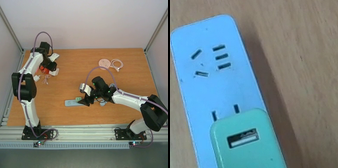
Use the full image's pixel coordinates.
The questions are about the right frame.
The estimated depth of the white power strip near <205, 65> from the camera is 20.0 cm.
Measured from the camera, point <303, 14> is 24.2 cm away.
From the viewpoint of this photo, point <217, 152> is 13.7 cm away.
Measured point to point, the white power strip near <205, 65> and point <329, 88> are 8.1 cm apart.
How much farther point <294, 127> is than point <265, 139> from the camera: 7.6 cm.
